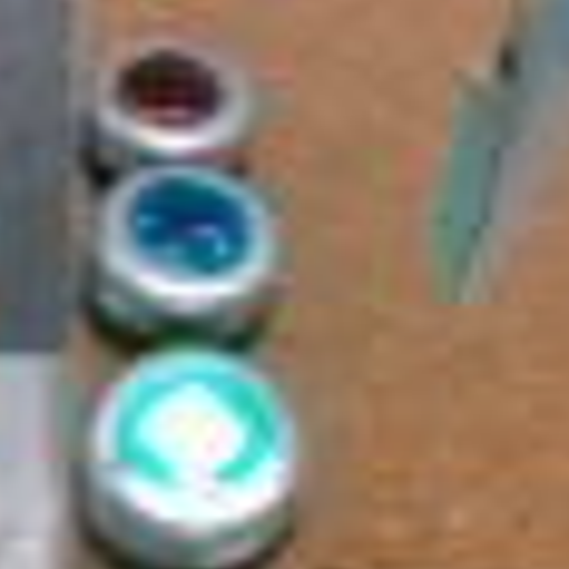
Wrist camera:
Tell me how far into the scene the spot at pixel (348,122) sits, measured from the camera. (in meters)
0.465m

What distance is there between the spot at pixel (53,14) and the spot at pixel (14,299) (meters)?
0.503m

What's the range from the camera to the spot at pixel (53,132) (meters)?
1.342m

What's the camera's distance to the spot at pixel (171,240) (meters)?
0.360m

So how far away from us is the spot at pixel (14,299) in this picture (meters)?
1.561m

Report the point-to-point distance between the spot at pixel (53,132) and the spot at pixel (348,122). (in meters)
0.946m

